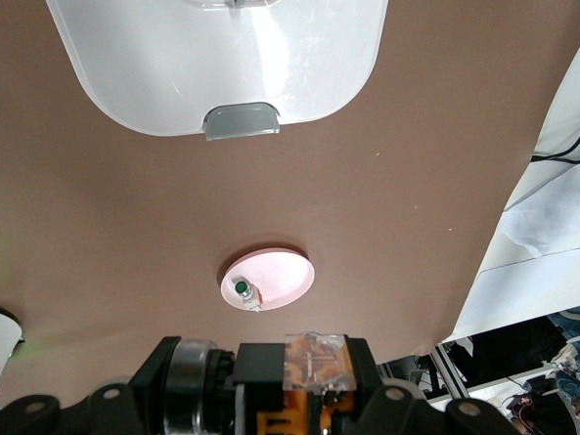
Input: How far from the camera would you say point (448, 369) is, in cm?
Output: 117.8 cm.
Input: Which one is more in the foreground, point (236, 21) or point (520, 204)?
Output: Point (236, 21).
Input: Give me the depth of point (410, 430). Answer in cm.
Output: 9.9 cm.
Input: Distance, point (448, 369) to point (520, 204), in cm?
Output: 64.3 cm.
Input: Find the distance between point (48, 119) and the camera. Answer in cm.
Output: 43.9 cm.
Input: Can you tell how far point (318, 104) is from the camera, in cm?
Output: 33.4 cm.
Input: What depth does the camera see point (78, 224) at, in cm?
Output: 55.5 cm.
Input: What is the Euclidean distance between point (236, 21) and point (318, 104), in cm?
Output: 9.7 cm.
